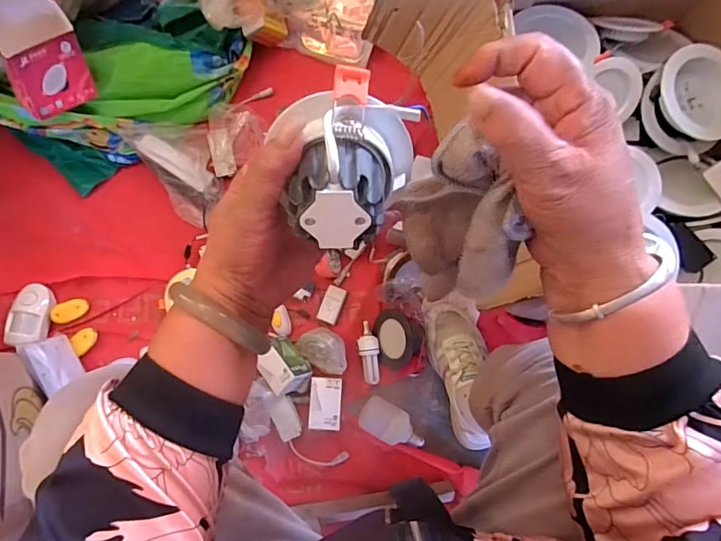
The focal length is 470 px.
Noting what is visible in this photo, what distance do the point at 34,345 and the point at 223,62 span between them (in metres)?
0.558

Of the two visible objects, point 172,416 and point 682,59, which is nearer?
point 172,416

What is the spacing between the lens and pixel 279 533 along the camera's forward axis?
402mm

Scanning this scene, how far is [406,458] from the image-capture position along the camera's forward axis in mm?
754

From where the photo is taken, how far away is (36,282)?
2.523 feet

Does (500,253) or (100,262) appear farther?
(100,262)

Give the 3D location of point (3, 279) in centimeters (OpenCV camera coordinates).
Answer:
(-62.0, 1.6, 77.6)

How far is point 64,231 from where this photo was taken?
2.606 ft

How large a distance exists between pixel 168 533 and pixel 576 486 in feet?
0.840

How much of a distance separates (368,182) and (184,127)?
70.7 cm

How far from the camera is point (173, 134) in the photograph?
0.822m

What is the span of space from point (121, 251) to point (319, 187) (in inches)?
27.33

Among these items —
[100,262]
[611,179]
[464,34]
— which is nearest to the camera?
[611,179]

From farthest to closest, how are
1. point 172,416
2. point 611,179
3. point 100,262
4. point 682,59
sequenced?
point 100,262
point 682,59
point 172,416
point 611,179

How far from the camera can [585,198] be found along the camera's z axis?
0.746 ft

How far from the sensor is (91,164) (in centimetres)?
80.6

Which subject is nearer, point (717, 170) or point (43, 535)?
point (43, 535)

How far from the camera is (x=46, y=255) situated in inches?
30.92

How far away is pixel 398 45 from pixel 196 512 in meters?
0.619

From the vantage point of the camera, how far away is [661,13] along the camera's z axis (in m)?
0.844

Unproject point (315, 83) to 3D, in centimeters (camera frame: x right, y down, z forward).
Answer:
(-8.3, -32.6, 85.1)

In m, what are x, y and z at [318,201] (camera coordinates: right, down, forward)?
(-0.022, -0.034, 0.235)

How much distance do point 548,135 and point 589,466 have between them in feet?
0.662
